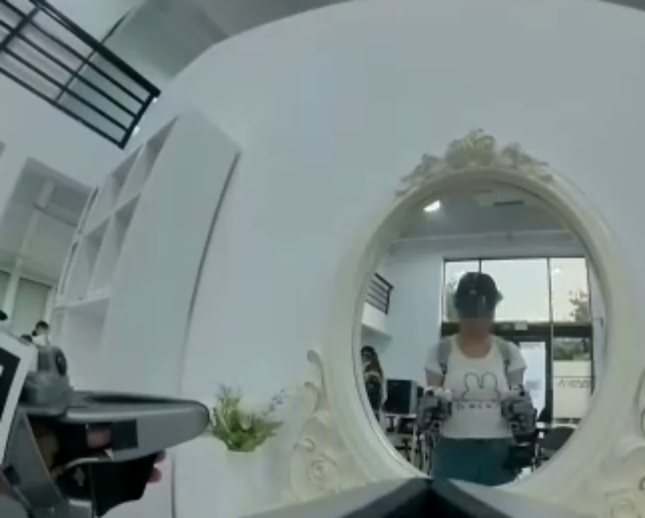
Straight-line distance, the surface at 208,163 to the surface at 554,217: one hundred seven centimetres.
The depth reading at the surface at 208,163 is one hundred eleven centimetres.
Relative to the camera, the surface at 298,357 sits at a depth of sixty-three centimetres.
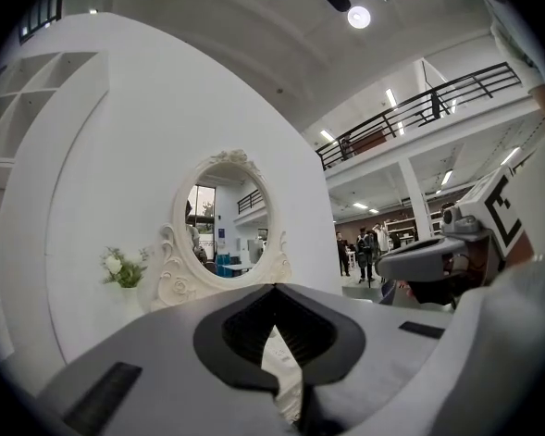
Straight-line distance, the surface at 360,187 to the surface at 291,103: three hundred sixty-one centimetres.
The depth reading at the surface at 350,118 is four hundred eight centimetres.
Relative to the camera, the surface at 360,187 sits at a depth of three hundred fifty-two centimetres.
